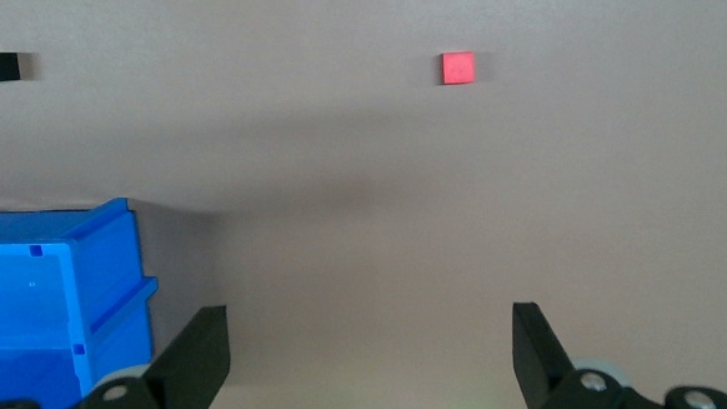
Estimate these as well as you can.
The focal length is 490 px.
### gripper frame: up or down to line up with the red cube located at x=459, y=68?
up

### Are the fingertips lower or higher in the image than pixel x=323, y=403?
higher

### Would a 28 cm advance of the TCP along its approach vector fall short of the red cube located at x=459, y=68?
yes

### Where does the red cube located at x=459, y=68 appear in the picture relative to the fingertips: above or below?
above

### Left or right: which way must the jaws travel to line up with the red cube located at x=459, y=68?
right

